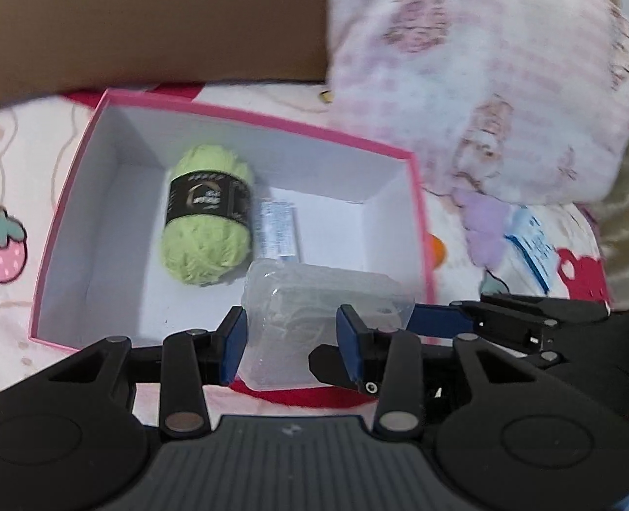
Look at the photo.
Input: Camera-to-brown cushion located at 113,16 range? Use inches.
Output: Approx. 10.6in
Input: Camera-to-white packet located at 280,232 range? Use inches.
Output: Approx. 13.8in
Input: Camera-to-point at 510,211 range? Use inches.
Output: Approx. 20.6in
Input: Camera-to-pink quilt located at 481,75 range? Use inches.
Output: Approx. 14.3in
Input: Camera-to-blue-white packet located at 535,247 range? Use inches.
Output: Approx. 19.4in
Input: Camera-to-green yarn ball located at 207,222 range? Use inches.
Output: Approx. 10.8in
